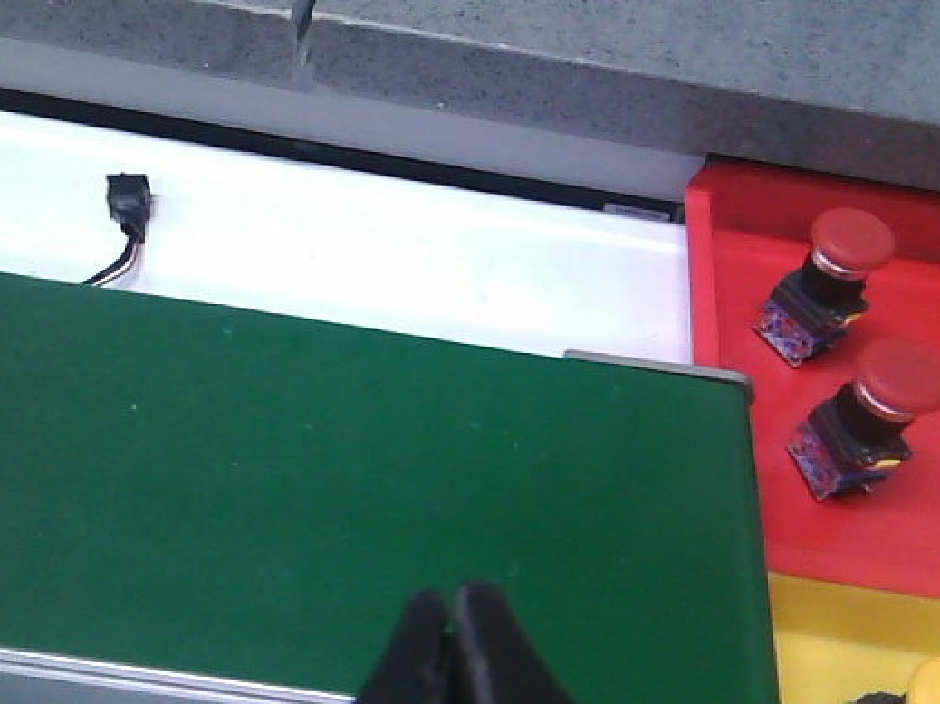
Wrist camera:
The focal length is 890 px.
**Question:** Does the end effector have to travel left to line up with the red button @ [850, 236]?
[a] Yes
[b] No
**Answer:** b

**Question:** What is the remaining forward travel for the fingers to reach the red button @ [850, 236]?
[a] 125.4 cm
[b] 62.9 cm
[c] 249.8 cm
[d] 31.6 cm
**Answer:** d

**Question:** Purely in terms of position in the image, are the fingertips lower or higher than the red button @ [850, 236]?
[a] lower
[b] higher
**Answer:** a

